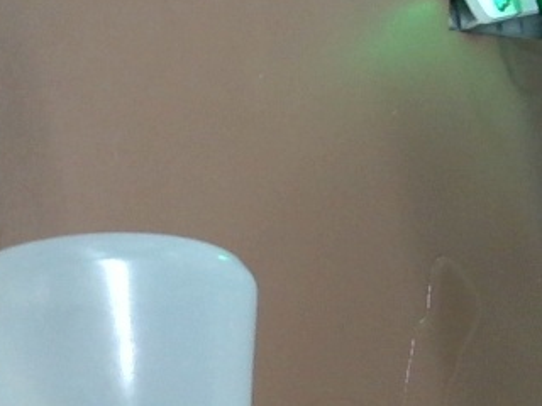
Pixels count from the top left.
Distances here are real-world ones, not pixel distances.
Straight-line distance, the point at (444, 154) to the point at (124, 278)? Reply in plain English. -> I'd say 16.3 inches.
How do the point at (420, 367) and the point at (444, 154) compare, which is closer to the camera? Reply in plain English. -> The point at (420, 367) is in front.
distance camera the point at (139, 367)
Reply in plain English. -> The depth is 4.4 inches.
